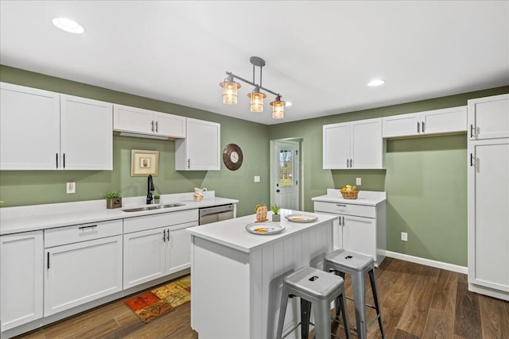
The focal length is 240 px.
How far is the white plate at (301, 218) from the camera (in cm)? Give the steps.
Endpoints: (285, 217), (317, 219)
Physical size ≈ 30.3 cm
Size in the image = √((317 - 285)² + (219 - 217)²) = 32 px
Depth = focal length × physical size / size in the image = 240 × 30.3 / 32 = 227.2 cm
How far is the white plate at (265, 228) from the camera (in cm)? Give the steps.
Endpoints: (245, 228), (285, 228)
Physical size ≈ 32.6 cm
Size in the image = 285 - 245 = 40 px
Depth = focal length × physical size / size in the image = 240 × 32.6 / 40 = 195.6 cm
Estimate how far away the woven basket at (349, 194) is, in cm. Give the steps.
Endpoints: (340, 192), (358, 192)
Physical size ≈ 29.5 cm
Size in the image = 358 - 340 = 18 px
Depth = focal length × physical size / size in the image = 240 × 29.5 / 18 = 393.3 cm
